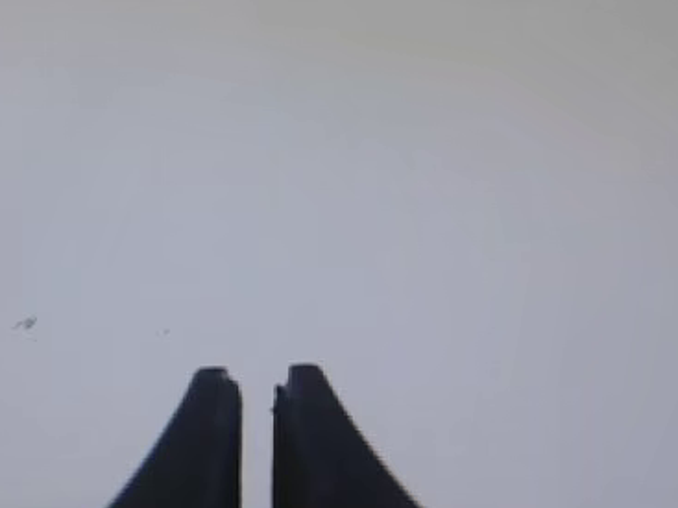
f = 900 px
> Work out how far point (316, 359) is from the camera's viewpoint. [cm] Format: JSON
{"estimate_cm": 37.5}
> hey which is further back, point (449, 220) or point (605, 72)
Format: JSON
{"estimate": "point (605, 72)"}
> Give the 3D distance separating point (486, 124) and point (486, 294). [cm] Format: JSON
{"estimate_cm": 10.2}
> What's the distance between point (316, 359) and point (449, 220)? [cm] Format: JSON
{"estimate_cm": 9.7}
